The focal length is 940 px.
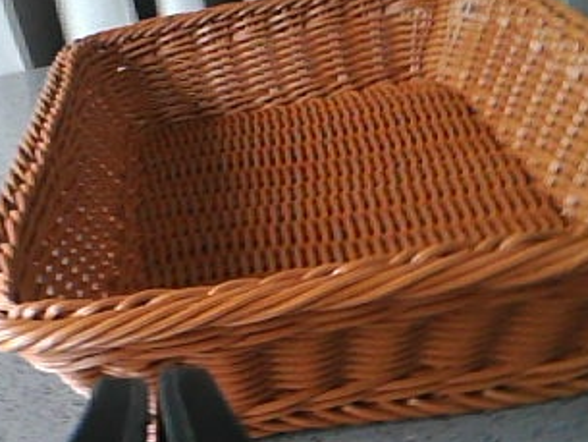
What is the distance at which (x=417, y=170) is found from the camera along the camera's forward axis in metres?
0.43

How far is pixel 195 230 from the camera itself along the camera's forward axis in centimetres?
41.3

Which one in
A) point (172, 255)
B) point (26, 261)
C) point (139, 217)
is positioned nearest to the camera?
point (26, 261)

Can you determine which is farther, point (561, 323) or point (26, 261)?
point (26, 261)

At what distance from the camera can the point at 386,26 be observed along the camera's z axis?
0.54m

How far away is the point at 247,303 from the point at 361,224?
158 mm

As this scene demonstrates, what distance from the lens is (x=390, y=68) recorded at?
537mm

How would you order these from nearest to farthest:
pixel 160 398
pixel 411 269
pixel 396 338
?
pixel 160 398 < pixel 411 269 < pixel 396 338

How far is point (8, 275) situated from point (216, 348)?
6.9 cm

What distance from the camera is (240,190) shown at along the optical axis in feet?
1.46

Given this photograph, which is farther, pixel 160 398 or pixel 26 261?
pixel 26 261

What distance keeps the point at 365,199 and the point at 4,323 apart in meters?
0.20

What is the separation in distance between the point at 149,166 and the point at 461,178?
0.16m

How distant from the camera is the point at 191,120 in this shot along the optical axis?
1.753ft

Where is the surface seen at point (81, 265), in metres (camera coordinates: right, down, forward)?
(-0.079, 0.017, 0.345)

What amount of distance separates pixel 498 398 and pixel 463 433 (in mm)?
15

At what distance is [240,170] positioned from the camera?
1.513 ft

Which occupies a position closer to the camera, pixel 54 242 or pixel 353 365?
pixel 353 365

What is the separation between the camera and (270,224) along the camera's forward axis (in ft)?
1.33

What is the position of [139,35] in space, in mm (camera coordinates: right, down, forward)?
(-87, -106, 530)

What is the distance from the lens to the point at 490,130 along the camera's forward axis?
1.518ft

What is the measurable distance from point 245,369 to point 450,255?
0.217ft

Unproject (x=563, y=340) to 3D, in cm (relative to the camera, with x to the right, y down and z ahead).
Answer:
(7.4, 3.3, 27.9)
